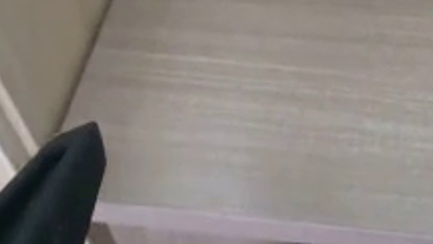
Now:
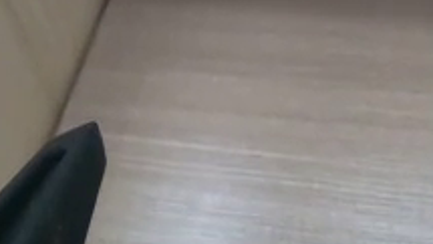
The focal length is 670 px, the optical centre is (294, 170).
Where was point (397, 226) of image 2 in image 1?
[404, 128]
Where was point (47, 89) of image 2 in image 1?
[85, 10]
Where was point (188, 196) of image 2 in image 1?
[214, 103]
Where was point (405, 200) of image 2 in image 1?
[411, 106]
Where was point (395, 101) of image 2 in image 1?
[401, 24]
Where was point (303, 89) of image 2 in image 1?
[316, 14]
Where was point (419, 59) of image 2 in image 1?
out of view
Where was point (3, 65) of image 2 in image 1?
out of view
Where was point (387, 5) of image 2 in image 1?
out of view
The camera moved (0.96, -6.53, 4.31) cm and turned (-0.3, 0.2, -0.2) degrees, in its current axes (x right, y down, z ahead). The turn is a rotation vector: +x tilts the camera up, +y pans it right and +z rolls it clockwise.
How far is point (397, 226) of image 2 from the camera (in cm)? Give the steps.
In image 1: (404, 128)
Lens distortion: small
With the camera's turn undone = (404, 128) rotated by (0.3, -0.2, 0.2) degrees = (402, 125)
Parallax in y = 125 - 226 = -101 px
Pixels from centre = 125 - 170 = -45 px
Depth = (focal length * move down - pixels from centre * move ahead) / parallax = (670 * (-6.53) - (-45) * 4.31) / (-101) = (-4375.1 - (-193.95)) / (-101) = -4181.15 / (-101) = 41.4 cm
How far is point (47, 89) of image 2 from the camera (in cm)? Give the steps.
In image 1: (85, 10)
Lens distortion: small
With the camera's turn undone = (85, 10) rotated by (0.3, -0.2, 0.2) degrees = (83, 5)
Parallax in y = 5 - 89 = -84 px
Pixels from centre = 5 - 170 = -165 px
Depth = (focal length * move down - pixels from centre * move ahead) / parallax = (670 * (-6.53) - (-165) * 4.31) / (-84) = (-4375.1 - (-711.15)) / (-84) = -3663.95 / (-84) = 43.6 cm
